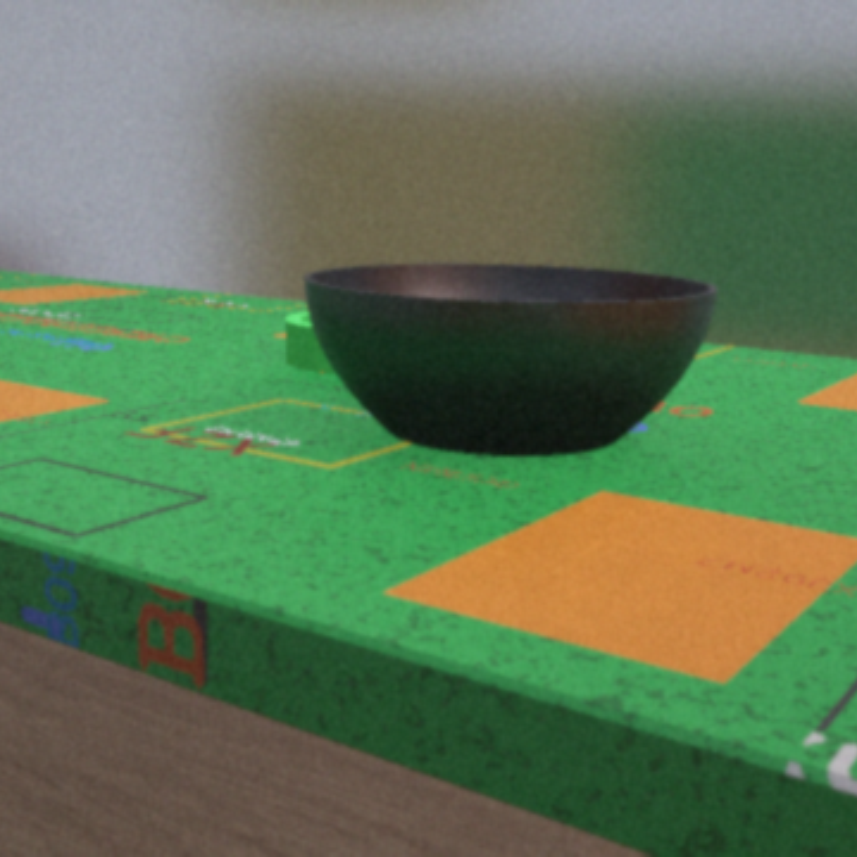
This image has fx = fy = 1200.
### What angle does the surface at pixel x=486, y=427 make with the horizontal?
49 degrees

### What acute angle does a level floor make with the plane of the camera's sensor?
78 degrees

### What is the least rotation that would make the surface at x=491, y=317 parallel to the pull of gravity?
5 degrees

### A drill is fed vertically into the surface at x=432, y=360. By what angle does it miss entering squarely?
69 degrees

